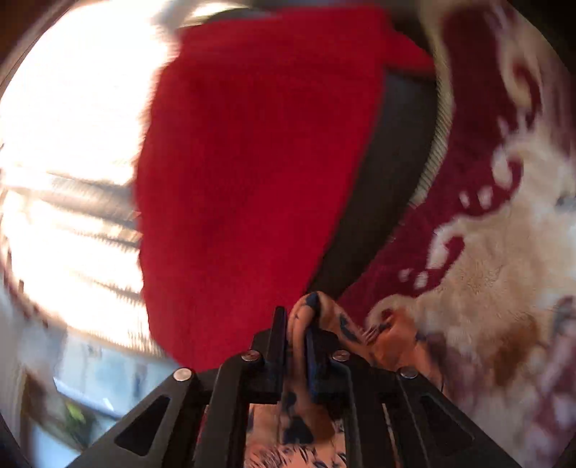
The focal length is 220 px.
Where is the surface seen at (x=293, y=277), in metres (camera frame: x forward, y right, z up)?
(0.383, 0.004, -0.043)

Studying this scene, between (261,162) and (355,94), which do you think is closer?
(355,94)

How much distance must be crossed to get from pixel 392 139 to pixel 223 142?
10.58 inches

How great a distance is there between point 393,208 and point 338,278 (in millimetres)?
138

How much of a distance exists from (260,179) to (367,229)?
18.4 cm

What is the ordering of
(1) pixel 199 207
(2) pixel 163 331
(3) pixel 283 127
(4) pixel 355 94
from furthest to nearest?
(2) pixel 163 331, (1) pixel 199 207, (3) pixel 283 127, (4) pixel 355 94

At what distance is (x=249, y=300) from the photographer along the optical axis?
0.46m

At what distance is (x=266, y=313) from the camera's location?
0.46 metres

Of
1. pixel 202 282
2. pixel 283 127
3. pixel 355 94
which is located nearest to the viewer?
pixel 355 94

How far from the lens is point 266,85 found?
10.23 inches

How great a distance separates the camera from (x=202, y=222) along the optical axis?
43.3 centimetres

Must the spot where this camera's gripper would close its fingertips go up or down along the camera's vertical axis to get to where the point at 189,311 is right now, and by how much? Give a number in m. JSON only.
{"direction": "down", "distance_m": 0.148}

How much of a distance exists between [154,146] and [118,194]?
0.44 m

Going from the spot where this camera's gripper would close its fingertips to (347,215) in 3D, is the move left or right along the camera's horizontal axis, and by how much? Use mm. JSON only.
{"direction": "right", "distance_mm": 78}

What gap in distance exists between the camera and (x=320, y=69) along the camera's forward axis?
22.5cm

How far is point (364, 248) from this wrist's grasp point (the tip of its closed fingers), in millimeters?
203

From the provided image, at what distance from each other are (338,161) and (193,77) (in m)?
0.32

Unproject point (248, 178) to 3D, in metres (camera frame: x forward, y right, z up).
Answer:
(0.348, -0.072, 0.123)

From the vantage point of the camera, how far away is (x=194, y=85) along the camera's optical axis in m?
0.29

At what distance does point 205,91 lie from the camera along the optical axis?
0.29 metres

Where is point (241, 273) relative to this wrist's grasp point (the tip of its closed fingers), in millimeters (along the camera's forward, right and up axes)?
(314, -104, -6)

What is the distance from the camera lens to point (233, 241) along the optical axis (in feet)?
1.37

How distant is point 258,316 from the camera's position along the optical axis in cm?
47.2

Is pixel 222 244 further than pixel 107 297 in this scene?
No

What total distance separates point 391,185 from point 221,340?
1.951ft

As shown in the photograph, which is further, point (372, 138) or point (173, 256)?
point (173, 256)

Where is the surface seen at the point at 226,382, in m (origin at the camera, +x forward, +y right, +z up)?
(0.057, -0.020, -0.039)
